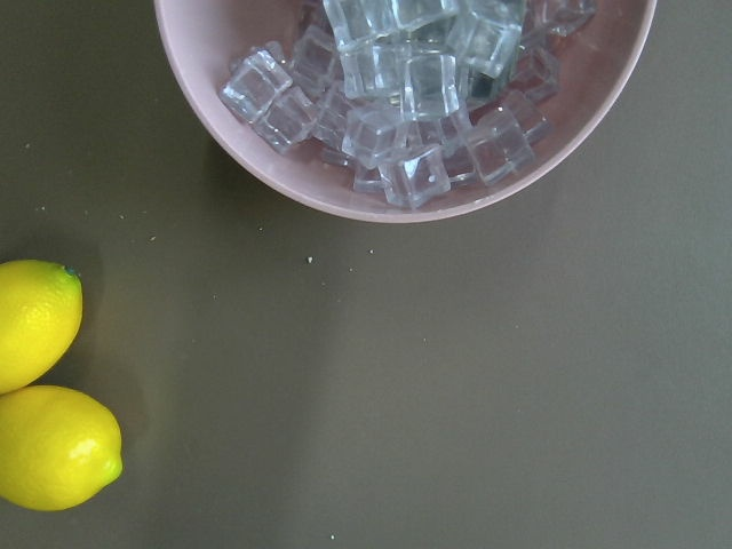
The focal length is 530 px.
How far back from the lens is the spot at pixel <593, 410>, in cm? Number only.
31.5
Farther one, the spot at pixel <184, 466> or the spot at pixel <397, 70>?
spot at pixel <184, 466>
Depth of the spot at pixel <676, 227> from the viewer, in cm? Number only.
30.0
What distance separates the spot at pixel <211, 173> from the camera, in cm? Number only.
32.1
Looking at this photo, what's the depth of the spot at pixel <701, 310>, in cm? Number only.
30.3
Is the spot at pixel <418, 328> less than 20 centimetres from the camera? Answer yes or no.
No.
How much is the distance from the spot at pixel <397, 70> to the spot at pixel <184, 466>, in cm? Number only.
27.4
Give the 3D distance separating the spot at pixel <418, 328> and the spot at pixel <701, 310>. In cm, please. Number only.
16.3
